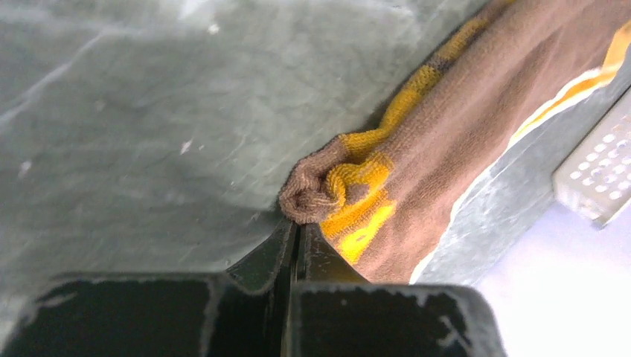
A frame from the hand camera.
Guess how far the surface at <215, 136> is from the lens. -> 10.4 centimetres.
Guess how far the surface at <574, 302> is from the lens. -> 59.1 centimetres.
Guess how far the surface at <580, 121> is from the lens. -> 37.9 centimetres.
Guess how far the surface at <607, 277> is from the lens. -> 57.6 centimetres.
